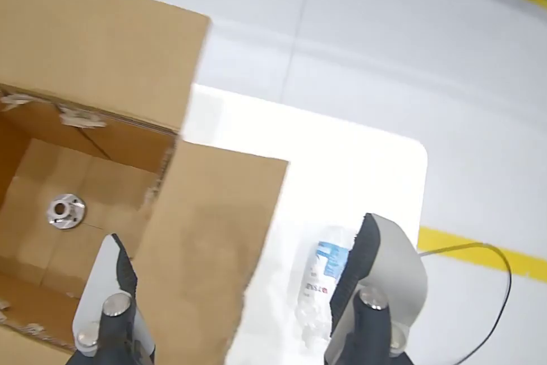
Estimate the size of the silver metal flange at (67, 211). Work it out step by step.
Real span ~ 5.9 cm
Edge pixels: (46, 211), (84, 211)
Apparent span = 84 - 46 = 38 px
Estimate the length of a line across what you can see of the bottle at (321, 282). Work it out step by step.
Real span ~ 18.2 cm
Edge pixels: (306, 345), (336, 226)
Apparent span = sqrt((336 - 306)**2 + (345 - 226)**2) = 123 px
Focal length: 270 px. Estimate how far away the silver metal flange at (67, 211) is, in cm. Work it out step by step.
Depth = focal length * real span / apparent span = 270 * 5.9 / 38 = 41.9 cm
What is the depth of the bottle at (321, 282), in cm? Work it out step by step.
Depth = focal length * real span / apparent span = 270 * 18.2 / 123 = 40.0 cm
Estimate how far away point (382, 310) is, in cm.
7.8
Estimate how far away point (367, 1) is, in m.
1.329
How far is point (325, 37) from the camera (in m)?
1.263
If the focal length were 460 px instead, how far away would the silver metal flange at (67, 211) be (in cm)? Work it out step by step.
Depth = focal length * real span / apparent span = 460 * 5.9 / 38 = 71.4 cm
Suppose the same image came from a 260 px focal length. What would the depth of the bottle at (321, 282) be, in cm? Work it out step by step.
Depth = focal length * real span / apparent span = 260 * 18.2 / 123 = 38.5 cm
